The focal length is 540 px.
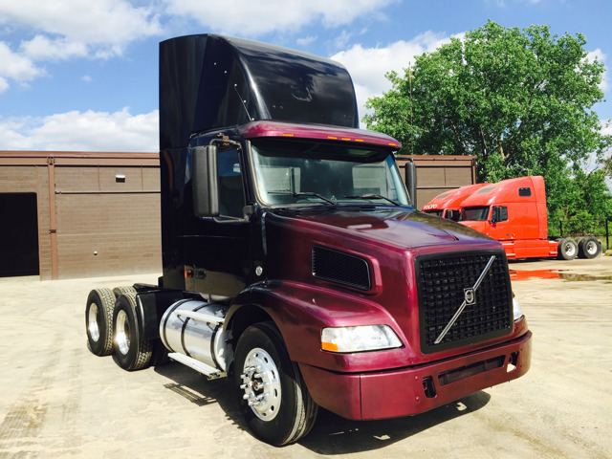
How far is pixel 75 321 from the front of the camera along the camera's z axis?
11.2 metres

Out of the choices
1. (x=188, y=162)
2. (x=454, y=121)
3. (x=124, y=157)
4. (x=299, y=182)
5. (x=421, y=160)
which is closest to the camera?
(x=299, y=182)

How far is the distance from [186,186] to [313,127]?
174 centimetres

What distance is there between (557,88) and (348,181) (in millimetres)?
38654

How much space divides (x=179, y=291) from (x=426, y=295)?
12.6 ft

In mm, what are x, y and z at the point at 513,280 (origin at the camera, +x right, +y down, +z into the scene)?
(5986, 1472, 15555)

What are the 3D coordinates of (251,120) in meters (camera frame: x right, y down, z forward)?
(-0.55, -1.11, 5.46)

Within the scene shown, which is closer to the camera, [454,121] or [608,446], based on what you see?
[608,446]

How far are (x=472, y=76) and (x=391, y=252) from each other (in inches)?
1431

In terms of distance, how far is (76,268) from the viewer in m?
22.8

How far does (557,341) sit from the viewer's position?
25.4 feet

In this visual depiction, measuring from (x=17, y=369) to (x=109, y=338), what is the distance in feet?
3.95

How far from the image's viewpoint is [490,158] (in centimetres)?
3747

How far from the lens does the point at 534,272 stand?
711 inches

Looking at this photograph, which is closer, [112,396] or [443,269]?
[443,269]

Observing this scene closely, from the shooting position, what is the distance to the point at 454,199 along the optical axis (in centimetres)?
2147

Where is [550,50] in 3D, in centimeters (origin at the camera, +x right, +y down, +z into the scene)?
(1728, -1268, 3822)

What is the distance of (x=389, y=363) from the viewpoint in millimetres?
3729

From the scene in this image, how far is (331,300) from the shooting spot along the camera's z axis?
4023 mm

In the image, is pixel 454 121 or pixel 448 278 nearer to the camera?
pixel 448 278

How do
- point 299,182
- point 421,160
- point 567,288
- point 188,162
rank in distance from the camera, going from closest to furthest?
point 299,182 < point 188,162 < point 567,288 < point 421,160

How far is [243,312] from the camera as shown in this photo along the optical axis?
474 centimetres

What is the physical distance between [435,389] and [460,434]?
0.93 metres
